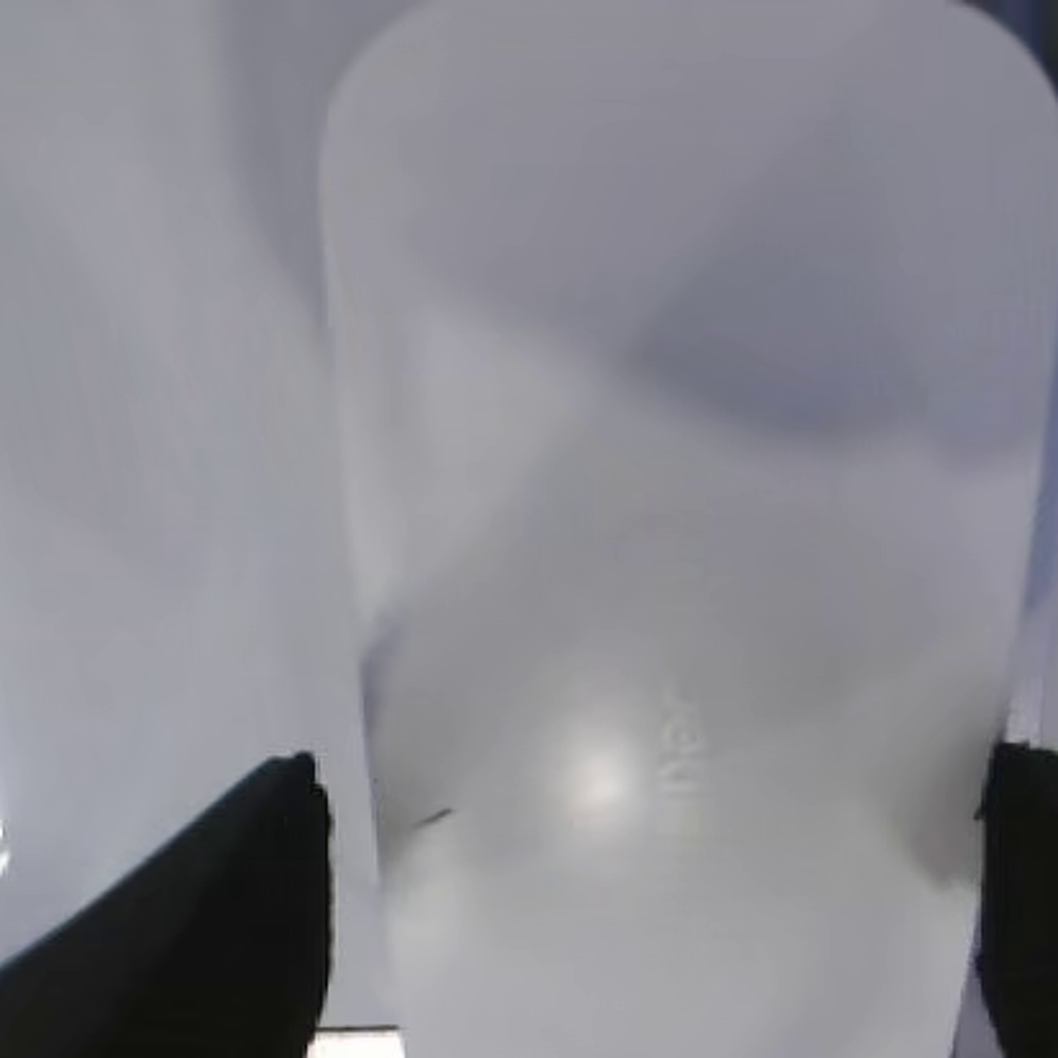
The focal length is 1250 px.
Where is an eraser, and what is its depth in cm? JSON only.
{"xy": [682, 590], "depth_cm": 11.3}
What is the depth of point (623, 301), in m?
0.105
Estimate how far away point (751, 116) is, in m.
0.100
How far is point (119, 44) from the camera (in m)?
0.127
